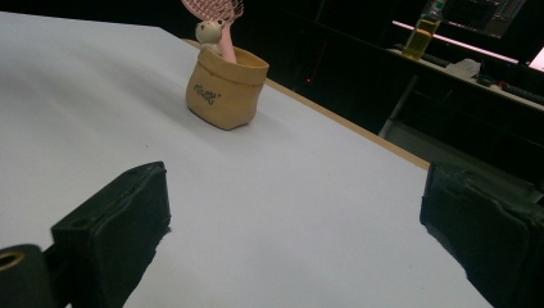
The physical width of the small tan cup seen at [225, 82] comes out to 77 mm.
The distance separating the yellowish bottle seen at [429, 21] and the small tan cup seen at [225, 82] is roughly 1148 mm.
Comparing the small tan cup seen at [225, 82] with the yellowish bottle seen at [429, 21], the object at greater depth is the yellowish bottle.
